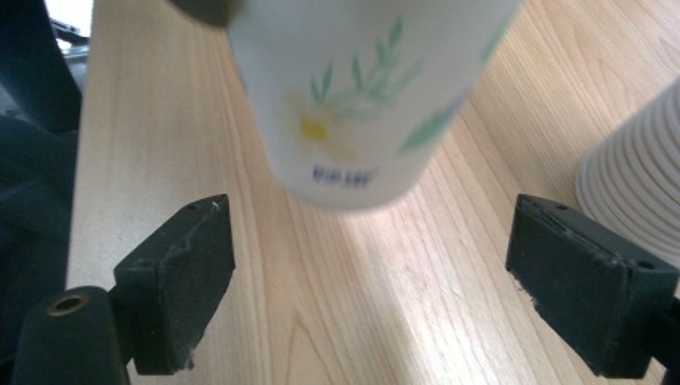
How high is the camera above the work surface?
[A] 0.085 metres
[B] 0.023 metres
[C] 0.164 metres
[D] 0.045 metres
[C] 0.164 metres
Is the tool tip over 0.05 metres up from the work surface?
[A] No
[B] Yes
[B] Yes
